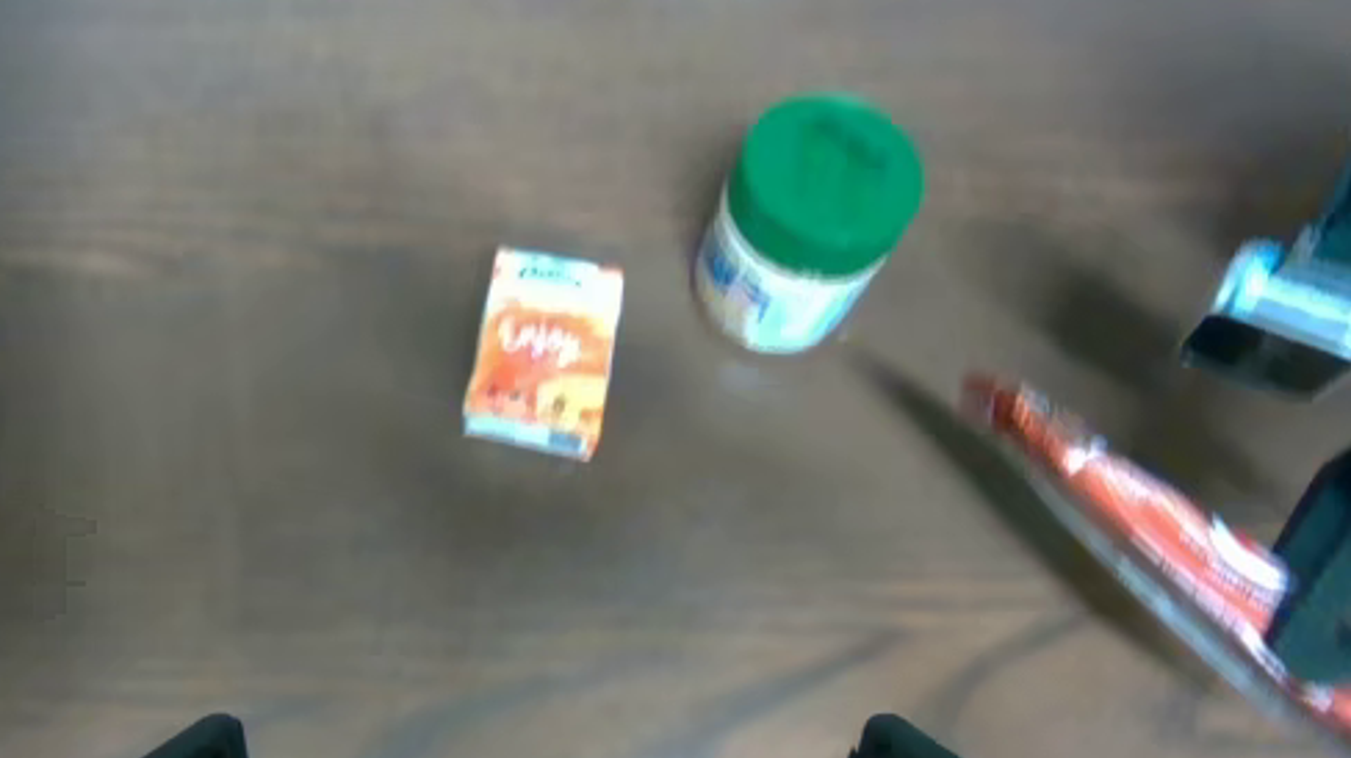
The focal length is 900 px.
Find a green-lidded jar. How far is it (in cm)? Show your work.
Pixel: (823, 195)
Edges: (727, 330), (874, 109)
Apparent size = sqrt((874 - 727)^2 + (330 - 109)^2) = 265 px
Physical size: about 9.7 cm
Distance = focal length * physical size / apparent size = 900 * 9.7 / 265 = 32.9 cm
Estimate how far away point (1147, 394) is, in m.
0.385
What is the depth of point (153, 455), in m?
0.348
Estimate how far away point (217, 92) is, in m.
0.416
